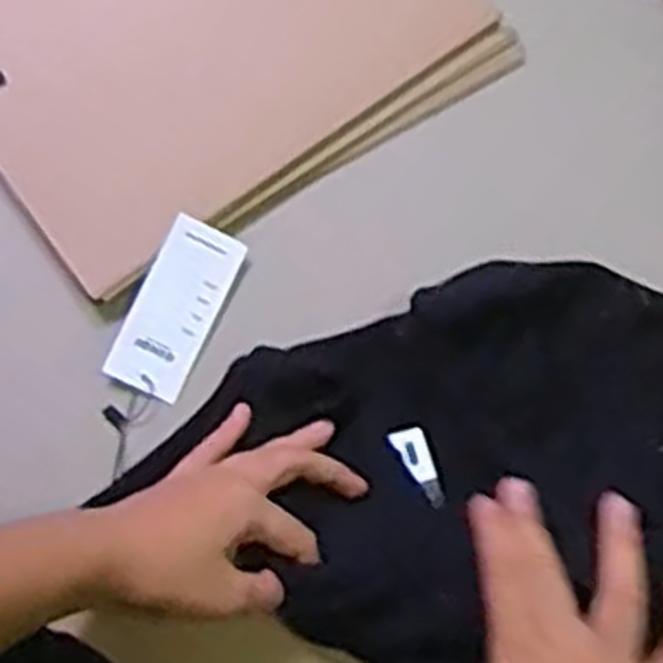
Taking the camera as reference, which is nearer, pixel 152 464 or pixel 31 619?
pixel 31 619

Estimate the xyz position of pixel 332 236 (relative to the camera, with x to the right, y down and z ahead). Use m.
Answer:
(0.000, -0.049, 0.576)

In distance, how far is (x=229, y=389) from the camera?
21.57 inches

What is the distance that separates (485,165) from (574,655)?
0.257 meters

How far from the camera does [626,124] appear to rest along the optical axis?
0.607m

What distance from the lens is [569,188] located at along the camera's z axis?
0.596m

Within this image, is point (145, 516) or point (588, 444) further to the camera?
point (588, 444)

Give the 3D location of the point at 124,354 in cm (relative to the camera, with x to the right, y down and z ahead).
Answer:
(-10.2, 1.2, 54.7)

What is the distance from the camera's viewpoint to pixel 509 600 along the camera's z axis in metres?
0.457

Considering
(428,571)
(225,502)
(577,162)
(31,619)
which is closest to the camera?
(31,619)

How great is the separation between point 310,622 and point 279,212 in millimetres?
204

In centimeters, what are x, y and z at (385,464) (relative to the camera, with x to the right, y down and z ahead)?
(2.6, 6.4, 55.2)

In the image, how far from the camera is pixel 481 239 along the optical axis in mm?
579

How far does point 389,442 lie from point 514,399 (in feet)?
0.216

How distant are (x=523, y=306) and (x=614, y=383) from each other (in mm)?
58

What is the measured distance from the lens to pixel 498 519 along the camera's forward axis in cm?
48.3

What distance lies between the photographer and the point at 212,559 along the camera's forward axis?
0.465m

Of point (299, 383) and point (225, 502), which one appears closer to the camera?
point (225, 502)

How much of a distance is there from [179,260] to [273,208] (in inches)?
2.32

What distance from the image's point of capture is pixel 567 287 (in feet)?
1.846

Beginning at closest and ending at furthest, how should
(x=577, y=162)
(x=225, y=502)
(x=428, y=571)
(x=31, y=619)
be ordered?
1. (x=31, y=619)
2. (x=225, y=502)
3. (x=428, y=571)
4. (x=577, y=162)

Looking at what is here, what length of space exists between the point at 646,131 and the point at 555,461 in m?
0.185

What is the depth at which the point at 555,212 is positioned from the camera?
58.9cm
